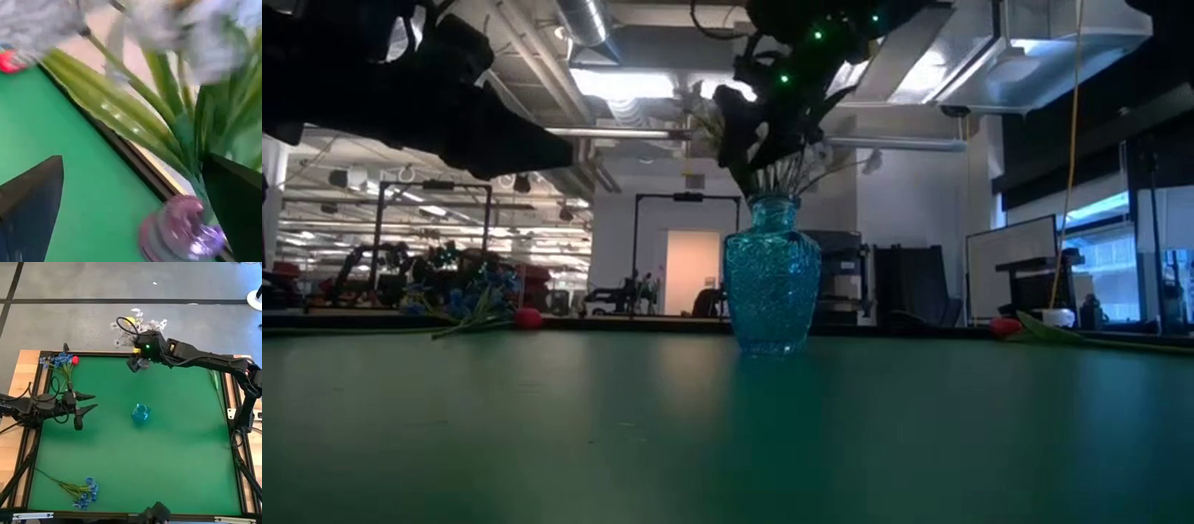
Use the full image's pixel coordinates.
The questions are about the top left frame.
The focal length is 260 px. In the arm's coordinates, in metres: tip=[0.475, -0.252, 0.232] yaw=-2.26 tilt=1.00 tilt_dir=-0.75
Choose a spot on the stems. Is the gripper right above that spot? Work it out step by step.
Stems: at (185, 120)
Spot straight below the gripper: (98, 261)
Offset right in the picture ~ 0.024 m
Offset up in the picture ~ 0.020 m
Picture right, in the arm's axes = (cos(yaw), sin(yaw)) = (cos(-2.26), sin(-2.26)) = (-0.636, -0.772)
Picture up, in the arm's axes = (-sin(yaw), cos(yaw)) = (0.772, -0.636)
Move = offset right * picture right + offset up * picture up = 0.024 * (-0.636, -0.772) + 0.020 * (0.772, -0.636) = (0.000, -0.031) m
Target = tip + move = (0.475, -0.252) + (0.000, -0.031) = (0.475, -0.283) m
Distance to move = sqrt(0.000**2 + (-0.031)**2) = 0.031 m
Lined up (within 0.02 m)? 0.031 >= 0.02, so no
